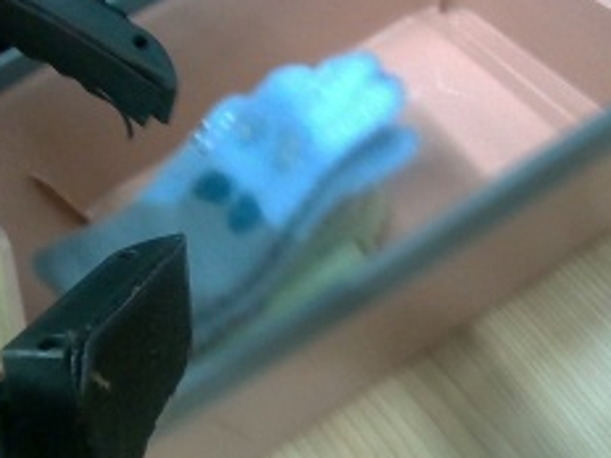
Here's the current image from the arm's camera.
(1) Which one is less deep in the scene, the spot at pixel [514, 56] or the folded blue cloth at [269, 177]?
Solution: The folded blue cloth at [269, 177]
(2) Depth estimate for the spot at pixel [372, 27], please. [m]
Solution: 0.322 m
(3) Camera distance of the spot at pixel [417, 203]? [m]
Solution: 0.255 m
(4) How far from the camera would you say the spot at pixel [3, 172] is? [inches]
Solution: 10.8 in
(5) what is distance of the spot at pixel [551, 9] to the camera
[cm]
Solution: 24.7 cm
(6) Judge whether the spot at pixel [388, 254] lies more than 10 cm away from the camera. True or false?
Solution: True
